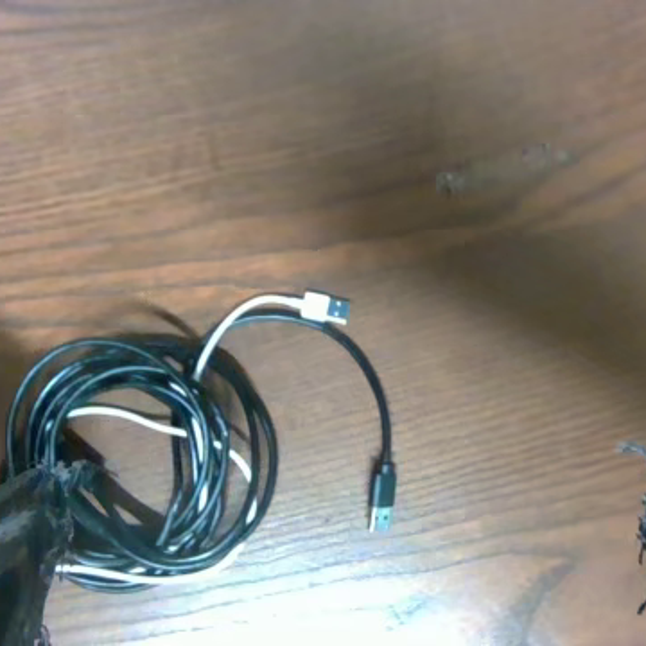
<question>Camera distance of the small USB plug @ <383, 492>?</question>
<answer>31 centimeters</answer>
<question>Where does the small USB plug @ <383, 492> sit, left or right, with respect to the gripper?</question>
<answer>Right</answer>
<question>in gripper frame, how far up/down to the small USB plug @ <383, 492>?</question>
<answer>14 centimeters down</answer>
